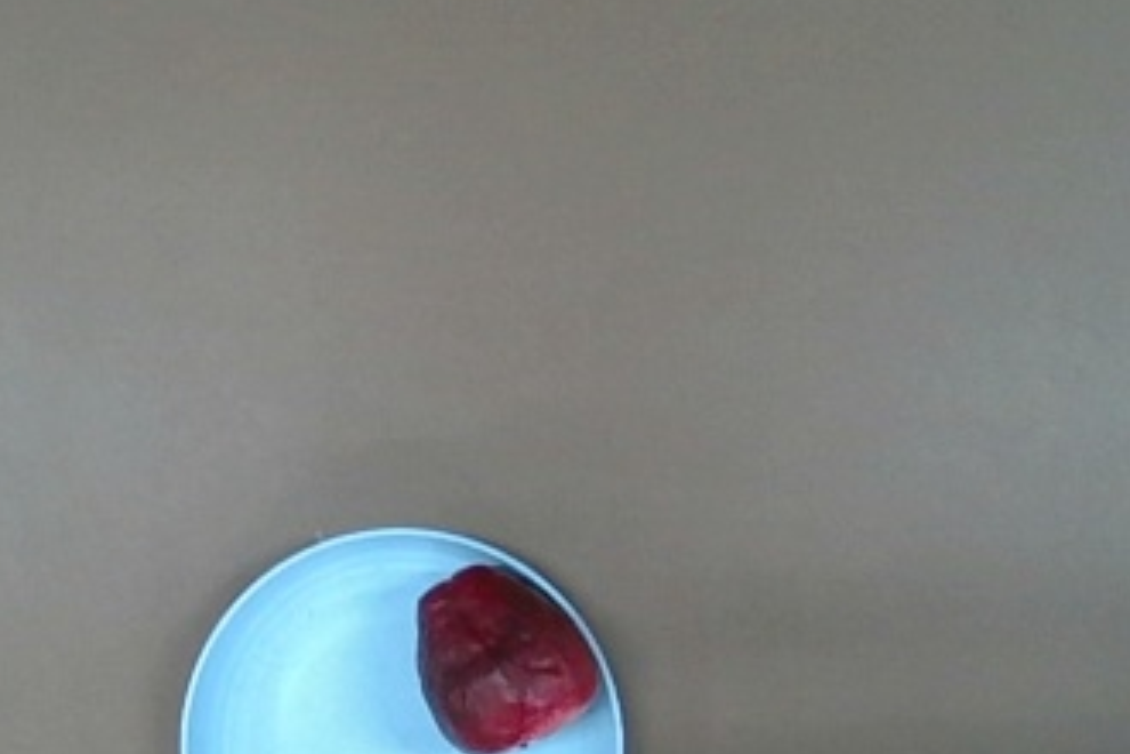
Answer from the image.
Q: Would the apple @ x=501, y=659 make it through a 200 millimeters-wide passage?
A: yep
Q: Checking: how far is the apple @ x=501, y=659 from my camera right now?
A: about 54.4 centimeters
